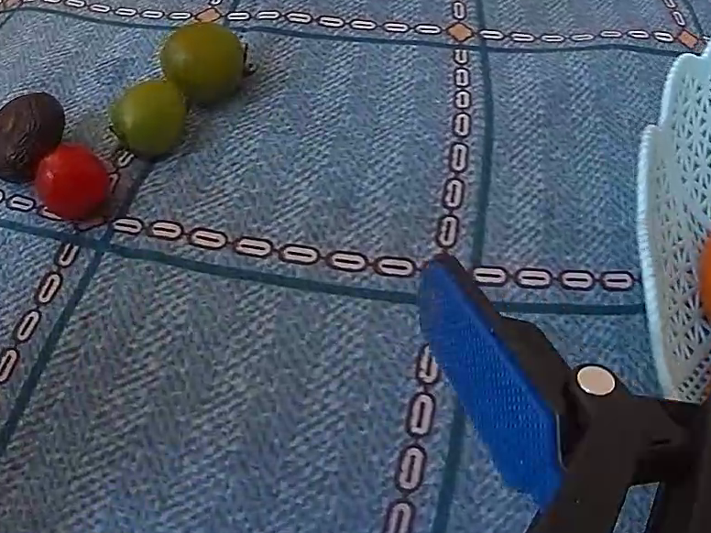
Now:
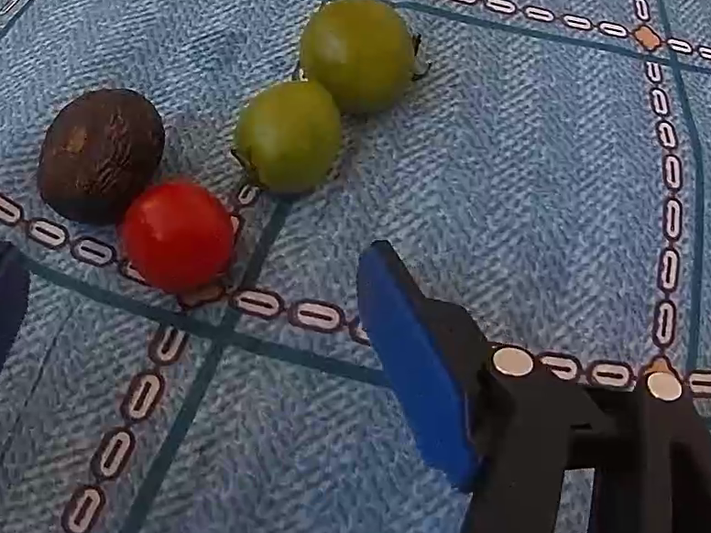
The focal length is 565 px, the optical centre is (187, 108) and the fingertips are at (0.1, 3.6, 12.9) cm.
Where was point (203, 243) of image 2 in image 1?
[83, 183]
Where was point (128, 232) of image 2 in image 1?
[38, 183]
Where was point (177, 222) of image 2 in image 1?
[64, 170]
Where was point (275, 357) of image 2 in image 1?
[136, 258]
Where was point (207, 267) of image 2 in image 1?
[89, 202]
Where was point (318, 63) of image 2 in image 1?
[172, 69]
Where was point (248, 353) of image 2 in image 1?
[119, 256]
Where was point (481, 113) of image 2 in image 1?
[301, 97]
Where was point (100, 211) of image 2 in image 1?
[24, 175]
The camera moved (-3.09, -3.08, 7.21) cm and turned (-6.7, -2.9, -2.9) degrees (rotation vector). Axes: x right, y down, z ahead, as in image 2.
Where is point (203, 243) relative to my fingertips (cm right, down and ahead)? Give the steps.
In image 1: (83, 183)
Lens distortion: small
Without the rotation = (83, 183) rotated by (6.7, 2.9, 2.9) degrees = (111, 112)
Shift in y = 112 − 243 = -131 px
Pixels from centre = 112 − 108 = 4 px
Depth = (focal length × move down − pixels from centre × move ahead) ÷ shift = (565 × (-3.08) − 4 × 7.21) ÷ (-131) = (-1740.2 − 28.84) ÷ (-131) = -1769.04 ÷ (-131) = 13.5 cm
Right of the camera = (x − centre x) × depth ÷ focal length = (203 − 187) × 13.5 ÷ 565 = 0.4 cm
Down from the camera = (y − centre y) × depth ÷ focal length = (243 − 108) × 13.5 ÷ 565 = 3.2 cm
From the fingertips = (right, down, depth) − fingertips = (0.4, 3.2, 13.5) − (0.1, 3.6, 12.9) = (0.3, -0.4, 0.6) cm
Between the fingers? maybe
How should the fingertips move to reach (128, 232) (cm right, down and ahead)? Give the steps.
In image 1: (38, 183)
Lens distortion: small
Without the rotation = (38, 183) rotated by (6.7, 2.9, 2.9) degrees = (67, 109)
Shift in y = 109 − 232 = -123 px
Pixels from centre = 109 − 108 = 1 px
Depth = (focal length × move down − pixels from centre × move ahead) ÷ shift = (565 × (-3.08) − 1 × 7.21) ÷ (-123) = (-1740.2 − 7.21) ÷ (-123) = -1747.41 ÷ (-123) = 14.2 cm
Right of the camera = (x − centre x) × depth ÷ focal length = (128 − 187) × 14.2 ÷ 565 = -1.5 cm
Down from the camera = (y − centre y) × depth ÷ focal length = (232 − 108) × 14.2 ÷ 565 = 3.1 cm
From the fingertips = (right, down, depth) − fingertips = (-1.5, 3.1, 14.2) − (0.1, 3.6, 12.9) = (-1.6, -0.5, 1.3) cm
Between the fingers? maybe
